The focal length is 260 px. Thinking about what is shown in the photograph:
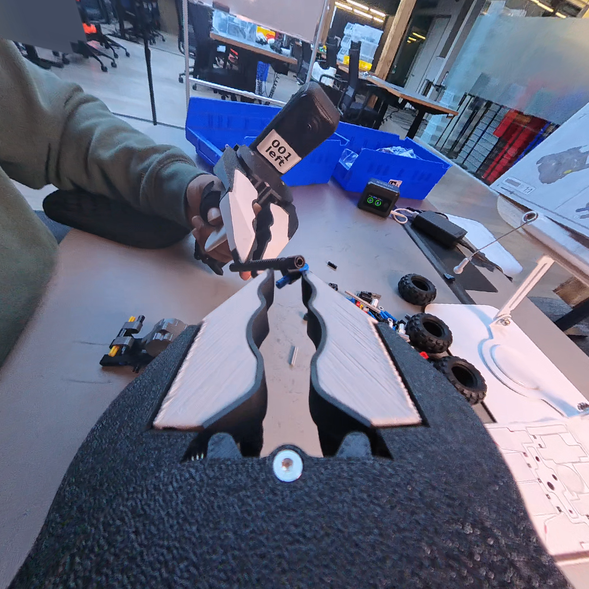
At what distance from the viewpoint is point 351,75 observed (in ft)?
9.933

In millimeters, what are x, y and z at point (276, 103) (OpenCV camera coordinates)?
(-163, -1731, 2392)

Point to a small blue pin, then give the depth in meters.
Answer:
[289,279], 0.145 meters

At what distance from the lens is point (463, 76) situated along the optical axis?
469.7 cm

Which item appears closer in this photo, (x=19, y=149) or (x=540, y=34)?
(x=19, y=149)

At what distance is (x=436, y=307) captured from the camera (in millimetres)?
402

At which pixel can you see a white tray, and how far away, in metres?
[533,358], 0.370 metres

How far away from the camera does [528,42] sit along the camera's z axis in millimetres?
3729

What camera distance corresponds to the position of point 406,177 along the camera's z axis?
0.674 metres

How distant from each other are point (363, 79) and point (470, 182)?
2.278 meters

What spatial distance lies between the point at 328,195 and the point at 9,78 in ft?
1.672

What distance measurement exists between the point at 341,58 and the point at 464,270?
19.244ft

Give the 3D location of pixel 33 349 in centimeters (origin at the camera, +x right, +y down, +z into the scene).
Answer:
(-22.6, 4.8, 22.1)

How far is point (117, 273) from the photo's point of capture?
301 mm

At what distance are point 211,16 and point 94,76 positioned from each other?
1.850 meters

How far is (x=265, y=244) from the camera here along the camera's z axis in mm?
198

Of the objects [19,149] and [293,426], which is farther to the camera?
[19,149]

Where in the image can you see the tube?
(265, 263)

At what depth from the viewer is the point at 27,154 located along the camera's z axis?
306 mm

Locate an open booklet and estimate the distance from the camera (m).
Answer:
(567, 164), 0.284 m
